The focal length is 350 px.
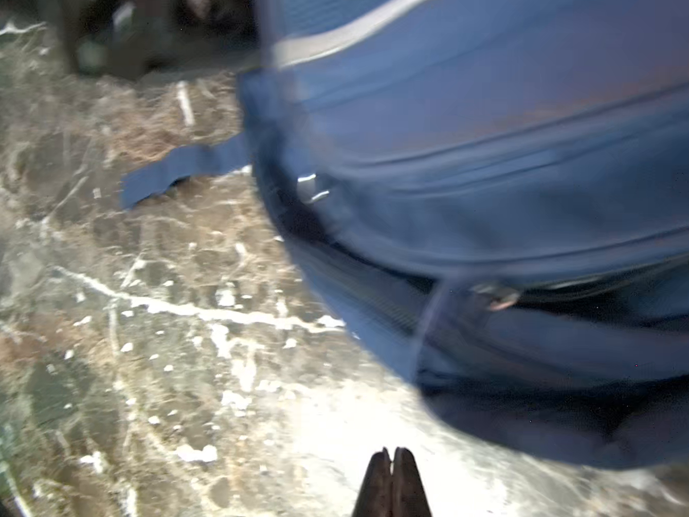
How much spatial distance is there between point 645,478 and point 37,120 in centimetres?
52.7

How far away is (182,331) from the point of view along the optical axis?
0.247m

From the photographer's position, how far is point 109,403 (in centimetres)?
27.2

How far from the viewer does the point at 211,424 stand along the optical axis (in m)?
0.224

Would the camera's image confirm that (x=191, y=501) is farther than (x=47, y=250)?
No

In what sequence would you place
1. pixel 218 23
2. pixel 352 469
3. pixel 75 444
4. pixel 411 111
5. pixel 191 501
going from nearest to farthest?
pixel 411 111
pixel 218 23
pixel 352 469
pixel 191 501
pixel 75 444

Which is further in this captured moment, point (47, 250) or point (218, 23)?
point (47, 250)

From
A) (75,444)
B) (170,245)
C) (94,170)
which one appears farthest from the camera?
(94,170)

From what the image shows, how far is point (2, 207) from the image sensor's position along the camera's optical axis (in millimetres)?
387

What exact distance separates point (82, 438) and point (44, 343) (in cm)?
9.0

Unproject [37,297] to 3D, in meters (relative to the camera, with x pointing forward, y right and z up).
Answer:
(0.336, -0.263, -0.032)

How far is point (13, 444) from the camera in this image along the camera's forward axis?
0.323 metres

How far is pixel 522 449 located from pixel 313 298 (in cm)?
12.4

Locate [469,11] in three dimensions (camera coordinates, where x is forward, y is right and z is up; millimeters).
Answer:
(89, 33, 60)

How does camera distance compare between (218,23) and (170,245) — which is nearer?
(218,23)

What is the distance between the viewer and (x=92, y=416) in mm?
279

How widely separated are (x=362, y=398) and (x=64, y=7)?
0.595 ft

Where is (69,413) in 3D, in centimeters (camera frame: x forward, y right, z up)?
(29.3, -21.0, -11.3)

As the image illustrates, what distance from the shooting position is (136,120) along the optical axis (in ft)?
0.996

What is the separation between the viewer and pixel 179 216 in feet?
0.866

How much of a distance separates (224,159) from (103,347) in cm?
16.5

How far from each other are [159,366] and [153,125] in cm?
17.1

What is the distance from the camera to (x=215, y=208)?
0.248 metres
